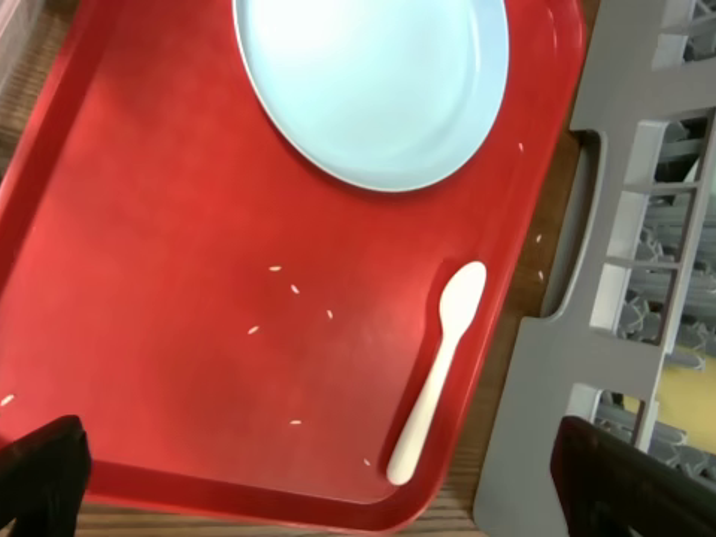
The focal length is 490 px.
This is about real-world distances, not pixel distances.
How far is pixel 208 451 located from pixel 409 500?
146 millimetres

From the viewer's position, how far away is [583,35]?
36.8 cm

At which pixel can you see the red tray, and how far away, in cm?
(115, 269), 23.3 cm

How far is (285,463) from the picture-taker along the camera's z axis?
28.8cm

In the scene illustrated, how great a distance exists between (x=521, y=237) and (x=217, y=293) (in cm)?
21.9

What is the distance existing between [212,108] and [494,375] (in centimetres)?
27.5

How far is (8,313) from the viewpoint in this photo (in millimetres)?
211

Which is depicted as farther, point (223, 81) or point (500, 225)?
point (500, 225)

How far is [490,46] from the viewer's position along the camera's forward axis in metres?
0.33

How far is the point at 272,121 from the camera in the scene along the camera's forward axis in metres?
0.27

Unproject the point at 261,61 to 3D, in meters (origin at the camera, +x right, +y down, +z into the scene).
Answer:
(-0.053, -0.112, 0.259)

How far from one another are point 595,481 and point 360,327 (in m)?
0.23

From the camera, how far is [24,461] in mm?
72

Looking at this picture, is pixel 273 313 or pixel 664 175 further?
pixel 664 175

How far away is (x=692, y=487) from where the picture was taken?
69 millimetres

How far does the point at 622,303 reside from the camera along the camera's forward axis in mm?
336

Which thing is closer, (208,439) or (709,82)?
(208,439)

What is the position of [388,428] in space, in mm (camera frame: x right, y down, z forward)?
(20, 107, 325)
